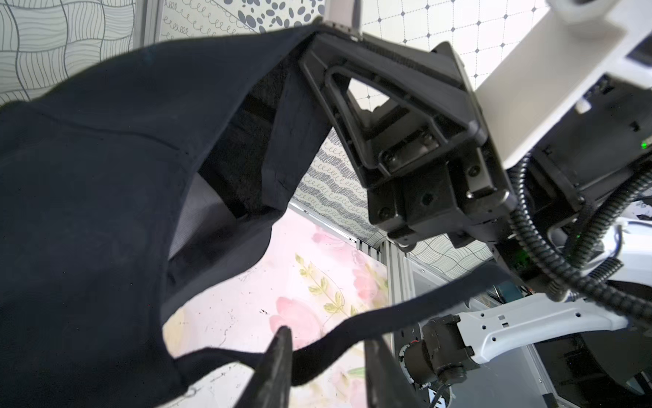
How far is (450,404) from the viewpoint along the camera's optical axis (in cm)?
49.8

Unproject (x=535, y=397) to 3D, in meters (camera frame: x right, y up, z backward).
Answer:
(0.541, -0.467, -0.643)

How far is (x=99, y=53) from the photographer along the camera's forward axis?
45.8cm

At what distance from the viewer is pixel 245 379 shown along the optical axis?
1.156ft

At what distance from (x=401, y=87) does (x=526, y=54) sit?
0.064m

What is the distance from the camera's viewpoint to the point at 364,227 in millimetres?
732

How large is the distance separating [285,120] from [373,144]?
0.163 ft

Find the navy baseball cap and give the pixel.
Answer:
[95, 175]

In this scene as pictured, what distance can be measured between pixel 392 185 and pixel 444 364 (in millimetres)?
392

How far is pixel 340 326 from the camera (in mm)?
91

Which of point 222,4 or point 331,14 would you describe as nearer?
point 331,14

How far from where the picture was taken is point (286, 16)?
467mm

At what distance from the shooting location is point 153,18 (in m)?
0.495

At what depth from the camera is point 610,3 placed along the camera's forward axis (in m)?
0.078

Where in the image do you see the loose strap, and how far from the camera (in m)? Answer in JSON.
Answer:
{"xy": [399, 309], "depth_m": 0.089}

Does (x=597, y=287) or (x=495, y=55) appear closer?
(x=597, y=287)

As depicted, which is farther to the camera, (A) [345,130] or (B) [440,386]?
(B) [440,386]

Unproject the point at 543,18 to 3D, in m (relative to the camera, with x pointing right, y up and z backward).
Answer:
(0.095, 0.076, -0.106)

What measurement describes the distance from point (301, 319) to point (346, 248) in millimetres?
226
